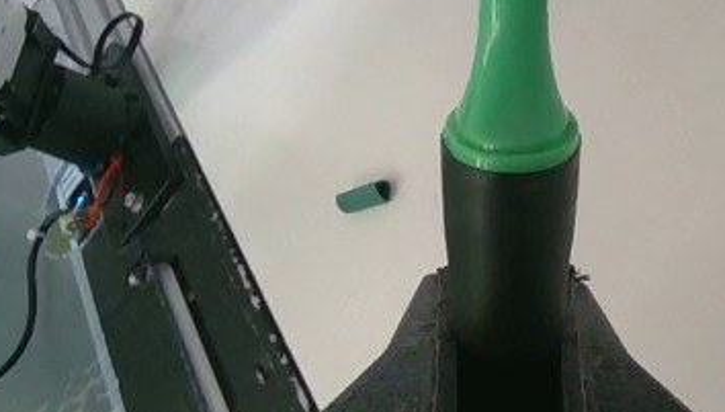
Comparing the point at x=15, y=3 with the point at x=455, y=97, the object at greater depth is the point at x=15, y=3.
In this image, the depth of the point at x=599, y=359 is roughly 103mm.
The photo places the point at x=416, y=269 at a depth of 442mm.
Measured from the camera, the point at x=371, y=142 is 501mm away.
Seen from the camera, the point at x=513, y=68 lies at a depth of 95mm.
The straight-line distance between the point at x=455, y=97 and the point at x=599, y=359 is 370mm.
